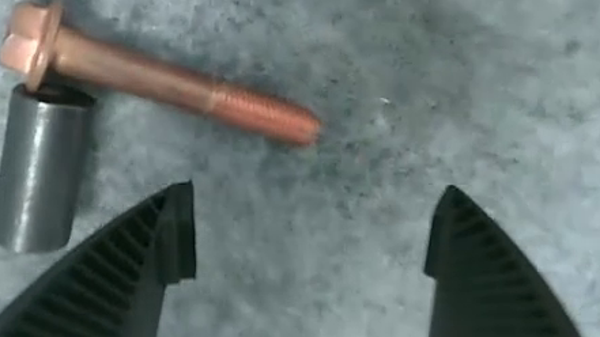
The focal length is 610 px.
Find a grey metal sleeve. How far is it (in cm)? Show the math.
Location: (46, 144)
Opposite edges: (29, 252), (56, 86)
Apparent size = sqrt((56 - 29)^2 + (252 - 86)^2) = 168 px
True size ≈ 3.6 cm
Distance = focal length * true size / apparent size = 610 * 3.6 / 168 = 13.1 cm
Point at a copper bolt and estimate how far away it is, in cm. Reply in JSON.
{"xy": [40, 44], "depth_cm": 12.4}
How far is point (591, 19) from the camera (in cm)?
16.8
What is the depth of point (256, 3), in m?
0.147
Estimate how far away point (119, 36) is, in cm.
14.2
